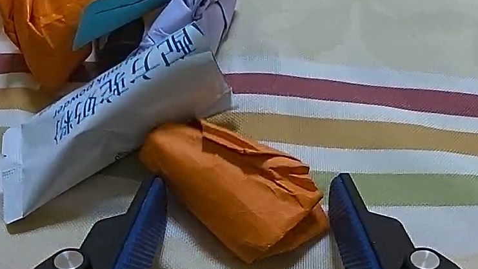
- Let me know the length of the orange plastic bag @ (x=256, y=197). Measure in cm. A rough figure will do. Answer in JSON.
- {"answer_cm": 5}
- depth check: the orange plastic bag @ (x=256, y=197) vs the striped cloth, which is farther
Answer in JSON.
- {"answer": "striped cloth"}
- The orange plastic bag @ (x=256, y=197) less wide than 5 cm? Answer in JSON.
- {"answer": true}
